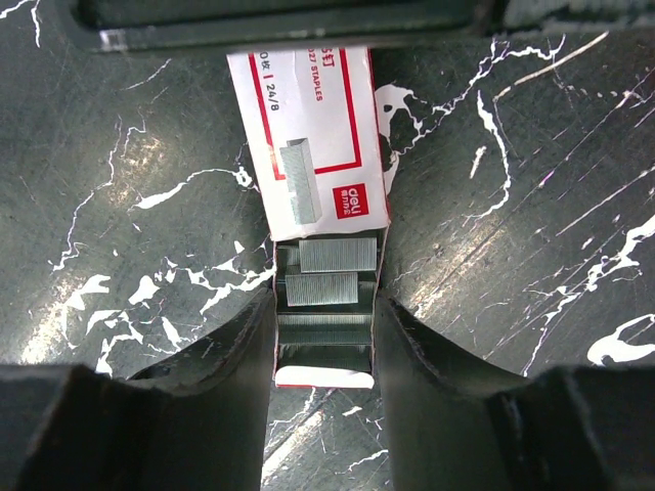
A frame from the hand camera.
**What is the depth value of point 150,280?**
Approximately 15.1 centimetres.

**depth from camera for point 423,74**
Approximately 12.2 centimetres.

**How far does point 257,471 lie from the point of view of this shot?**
The depth is 9.8 centimetres.

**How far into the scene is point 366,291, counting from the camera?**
Around 14.0 centimetres.

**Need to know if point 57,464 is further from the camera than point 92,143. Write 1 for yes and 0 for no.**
0

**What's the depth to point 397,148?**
13.1 centimetres, roughly.

